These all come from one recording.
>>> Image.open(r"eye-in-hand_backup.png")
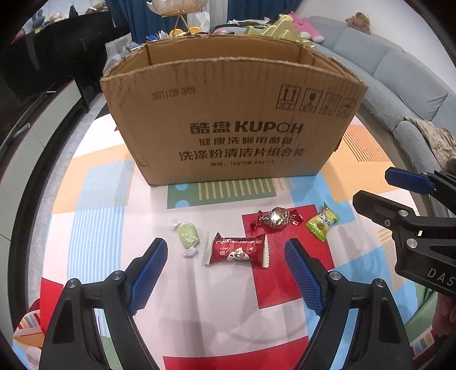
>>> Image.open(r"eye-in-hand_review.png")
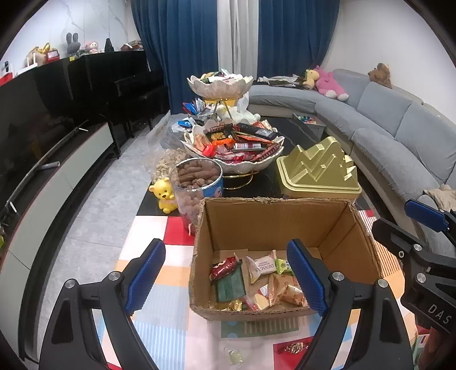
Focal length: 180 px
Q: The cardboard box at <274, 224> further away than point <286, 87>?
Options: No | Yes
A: No
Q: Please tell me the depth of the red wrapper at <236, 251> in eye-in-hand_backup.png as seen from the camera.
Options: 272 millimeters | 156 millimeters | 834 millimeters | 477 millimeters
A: 156 millimeters
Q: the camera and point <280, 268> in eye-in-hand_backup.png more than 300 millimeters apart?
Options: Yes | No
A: No
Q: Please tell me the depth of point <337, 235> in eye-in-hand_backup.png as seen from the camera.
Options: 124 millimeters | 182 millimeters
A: 182 millimeters
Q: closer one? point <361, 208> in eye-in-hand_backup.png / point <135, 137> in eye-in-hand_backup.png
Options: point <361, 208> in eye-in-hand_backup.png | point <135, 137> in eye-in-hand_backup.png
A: point <361, 208> in eye-in-hand_backup.png
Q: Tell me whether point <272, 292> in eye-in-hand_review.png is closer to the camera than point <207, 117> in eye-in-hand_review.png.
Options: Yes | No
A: Yes
